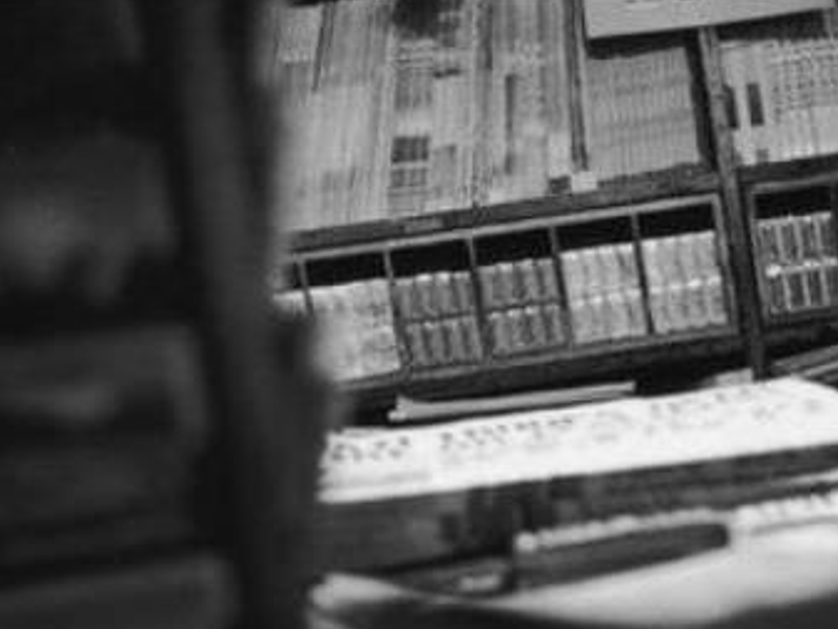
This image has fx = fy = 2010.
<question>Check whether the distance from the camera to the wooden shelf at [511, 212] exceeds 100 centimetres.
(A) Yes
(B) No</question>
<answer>(A) Yes</answer>
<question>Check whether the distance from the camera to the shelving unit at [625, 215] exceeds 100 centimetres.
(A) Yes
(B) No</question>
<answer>(A) Yes</answer>
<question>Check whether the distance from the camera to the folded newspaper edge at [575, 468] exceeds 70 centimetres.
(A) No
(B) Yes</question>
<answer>(B) Yes</answer>
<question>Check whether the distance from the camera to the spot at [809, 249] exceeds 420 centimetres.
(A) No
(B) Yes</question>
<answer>(A) No</answer>
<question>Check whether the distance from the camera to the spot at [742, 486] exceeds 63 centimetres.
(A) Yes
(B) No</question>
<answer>(A) Yes</answer>
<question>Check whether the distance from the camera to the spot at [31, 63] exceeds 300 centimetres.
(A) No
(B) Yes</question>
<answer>(A) No</answer>
